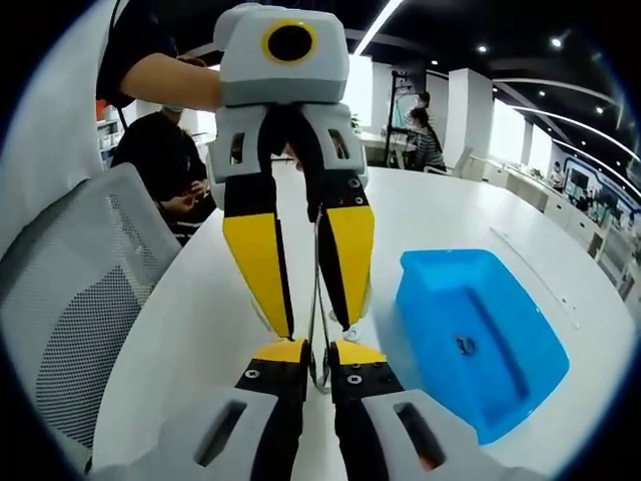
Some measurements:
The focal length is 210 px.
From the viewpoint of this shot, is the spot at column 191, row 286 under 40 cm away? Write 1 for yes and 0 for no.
1
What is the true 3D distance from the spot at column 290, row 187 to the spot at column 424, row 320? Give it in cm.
42.4
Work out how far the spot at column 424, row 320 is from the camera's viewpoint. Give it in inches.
5.4
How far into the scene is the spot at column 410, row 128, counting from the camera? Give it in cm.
159.9
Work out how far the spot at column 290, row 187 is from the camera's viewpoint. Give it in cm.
48.6
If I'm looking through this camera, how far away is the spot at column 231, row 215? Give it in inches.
3.0
